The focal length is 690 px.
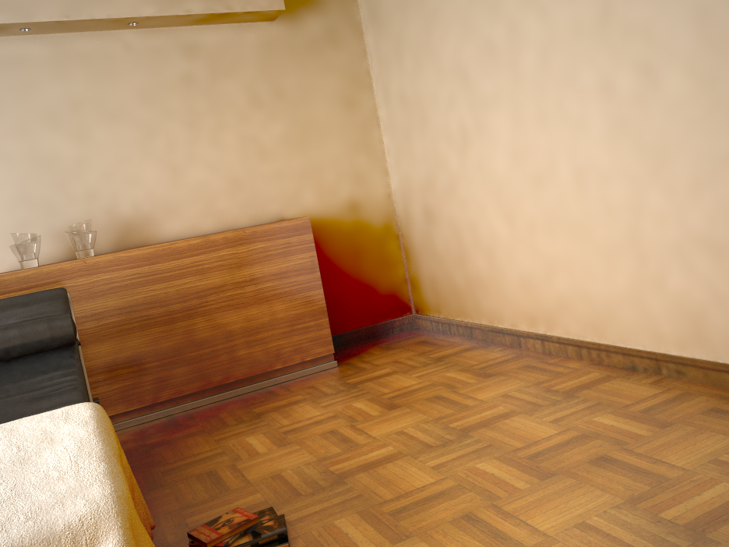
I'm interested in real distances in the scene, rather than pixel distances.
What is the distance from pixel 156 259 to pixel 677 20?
2.68 metres

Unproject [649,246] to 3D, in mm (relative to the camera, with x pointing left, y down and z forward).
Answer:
(-1161, -110, 2796)

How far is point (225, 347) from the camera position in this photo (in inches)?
150

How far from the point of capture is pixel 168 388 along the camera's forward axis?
3.69 meters

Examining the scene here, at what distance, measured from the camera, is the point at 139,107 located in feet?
13.1

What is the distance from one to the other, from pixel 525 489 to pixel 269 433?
4.36ft

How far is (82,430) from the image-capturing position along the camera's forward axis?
72.8 inches

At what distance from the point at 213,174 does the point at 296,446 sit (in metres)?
1.96

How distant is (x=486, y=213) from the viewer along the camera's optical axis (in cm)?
376

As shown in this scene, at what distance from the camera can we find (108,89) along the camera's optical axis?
12.9 feet

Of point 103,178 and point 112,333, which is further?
point 103,178

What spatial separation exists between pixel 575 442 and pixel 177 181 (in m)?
2.75

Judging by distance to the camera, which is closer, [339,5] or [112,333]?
[112,333]

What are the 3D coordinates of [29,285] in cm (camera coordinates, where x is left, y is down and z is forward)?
(164, 6, 340)

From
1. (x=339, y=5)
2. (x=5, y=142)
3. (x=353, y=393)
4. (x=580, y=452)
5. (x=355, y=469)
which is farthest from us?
(x=339, y=5)

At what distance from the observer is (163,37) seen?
4038 millimetres

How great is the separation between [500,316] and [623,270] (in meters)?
1.01

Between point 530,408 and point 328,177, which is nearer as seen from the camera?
point 530,408

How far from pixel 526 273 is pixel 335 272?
1.42m

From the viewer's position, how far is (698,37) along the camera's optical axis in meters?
2.37

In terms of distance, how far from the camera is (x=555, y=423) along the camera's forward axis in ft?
8.51

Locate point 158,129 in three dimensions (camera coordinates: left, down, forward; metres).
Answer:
(1.23, -0.85, 4.05)

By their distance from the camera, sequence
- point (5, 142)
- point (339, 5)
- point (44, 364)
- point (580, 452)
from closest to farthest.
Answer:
point (580, 452) → point (44, 364) → point (5, 142) → point (339, 5)
